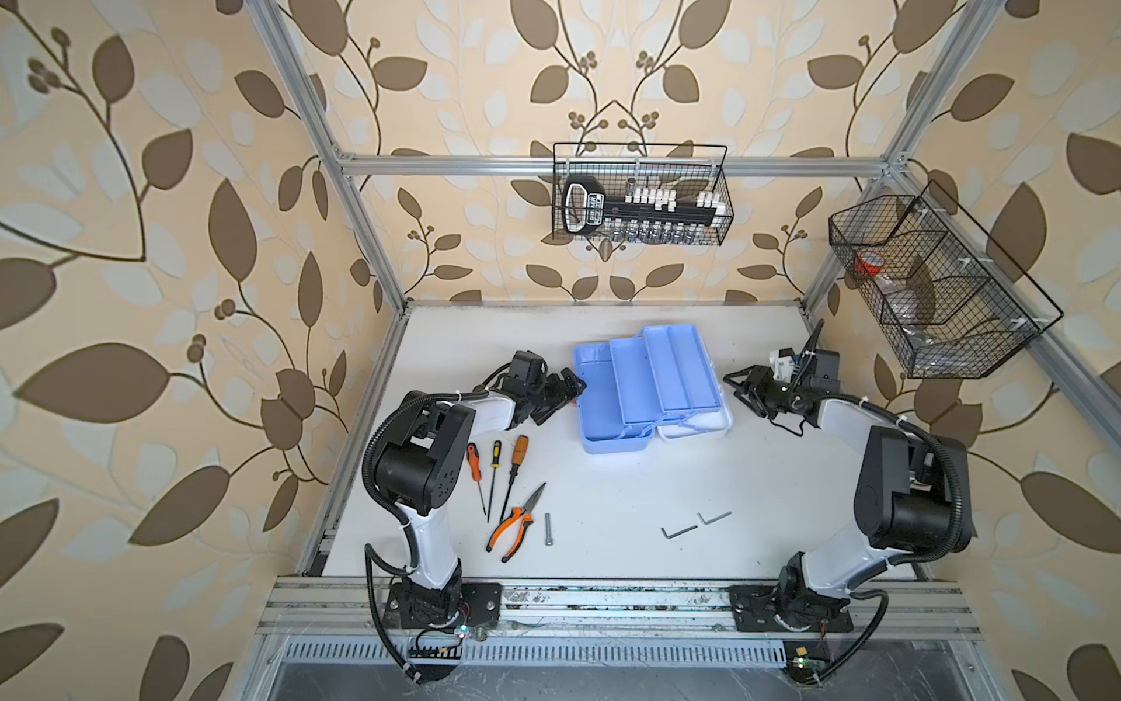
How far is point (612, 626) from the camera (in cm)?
74.6
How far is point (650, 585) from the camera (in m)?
0.783
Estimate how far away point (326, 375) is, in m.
0.932
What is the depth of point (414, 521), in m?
0.547
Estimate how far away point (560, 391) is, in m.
0.891
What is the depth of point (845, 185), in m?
0.987
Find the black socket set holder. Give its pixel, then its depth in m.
(643, 214), 0.852 m
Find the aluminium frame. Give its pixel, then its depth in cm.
(884, 170), 92.7 cm
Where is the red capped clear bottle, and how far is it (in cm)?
(871, 266), 82.1 cm
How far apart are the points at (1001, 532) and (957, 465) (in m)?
0.396
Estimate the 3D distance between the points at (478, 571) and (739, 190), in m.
0.984
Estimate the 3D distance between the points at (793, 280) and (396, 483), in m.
1.131
